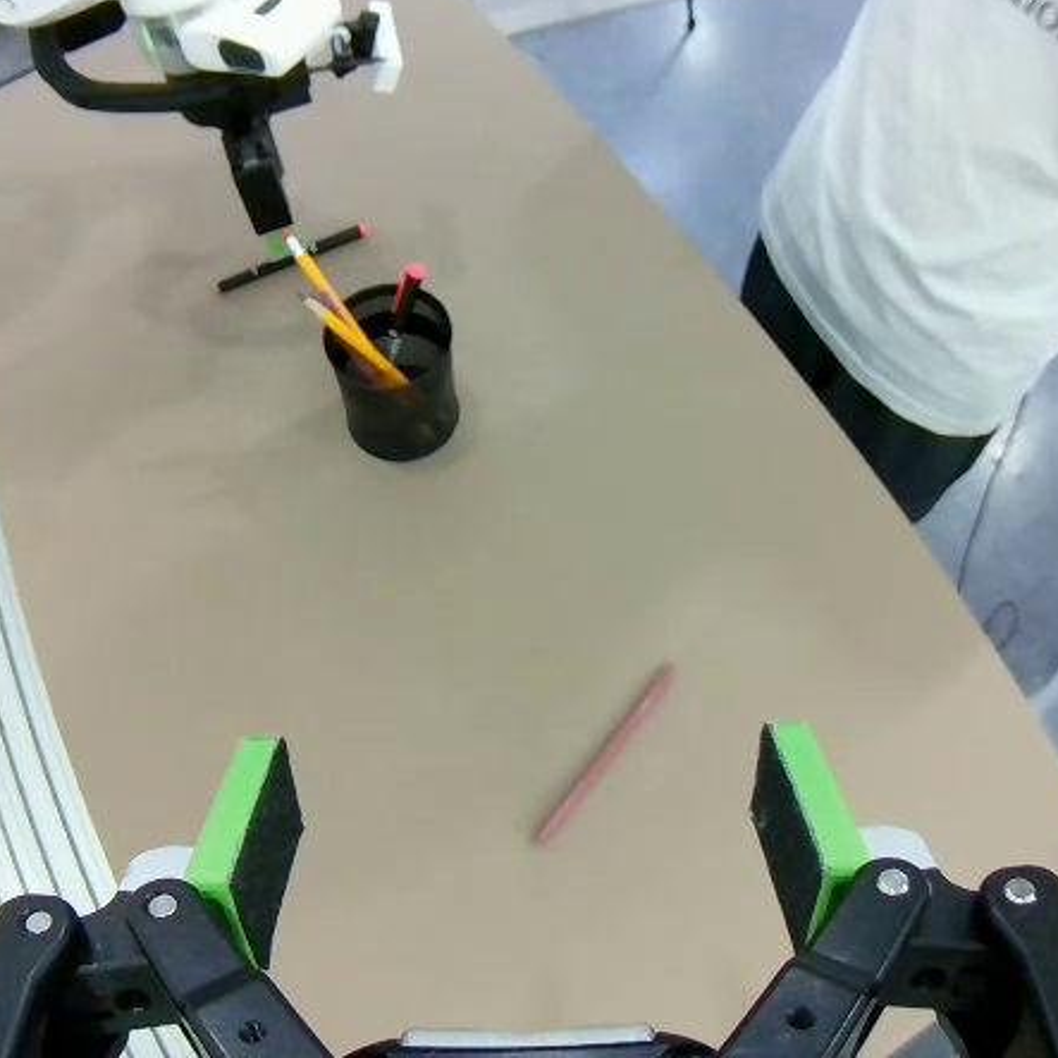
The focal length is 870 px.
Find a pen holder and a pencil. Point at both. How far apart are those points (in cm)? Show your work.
Pen holder: at (397, 423), depth: about 56.7 cm
Pencil: at (662, 677), depth: about 54.2 cm
Difference in the image plane: about 23.7 cm
Depth difference = 56.7 - 54.2 = 2.5 cm
Total distance = sqrt(difference in the image plane^2 + depth difference^2) = sqrt(23.7^2 + 2.5^2) = 23.8 cm
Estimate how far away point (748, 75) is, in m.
2.217
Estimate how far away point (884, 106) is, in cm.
60.4
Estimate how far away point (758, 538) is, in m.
0.587
